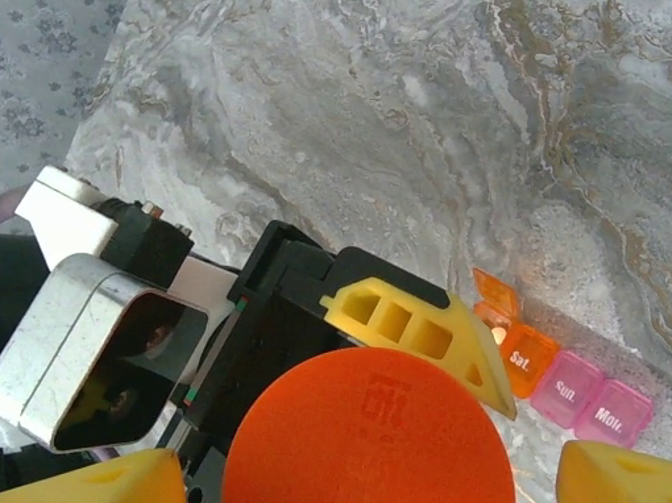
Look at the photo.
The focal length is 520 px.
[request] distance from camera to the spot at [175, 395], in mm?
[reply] Approx. 170 mm.
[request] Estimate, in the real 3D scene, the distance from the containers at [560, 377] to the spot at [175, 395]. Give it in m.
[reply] Approx. 0.216 m.
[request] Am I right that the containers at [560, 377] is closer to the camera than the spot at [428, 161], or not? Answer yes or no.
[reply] Yes.
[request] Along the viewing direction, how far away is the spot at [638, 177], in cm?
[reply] Approx. 30.0 cm.
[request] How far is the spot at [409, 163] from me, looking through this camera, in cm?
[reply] Approx. 39.0 cm.
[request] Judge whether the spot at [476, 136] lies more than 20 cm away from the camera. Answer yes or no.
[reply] Yes.
